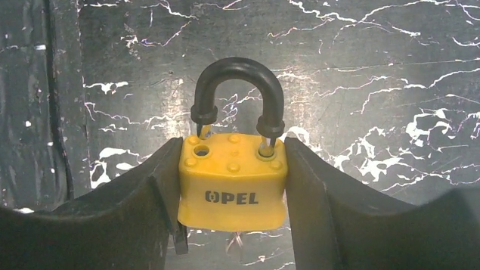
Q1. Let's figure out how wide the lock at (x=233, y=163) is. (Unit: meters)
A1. Around 0.041 meters across.

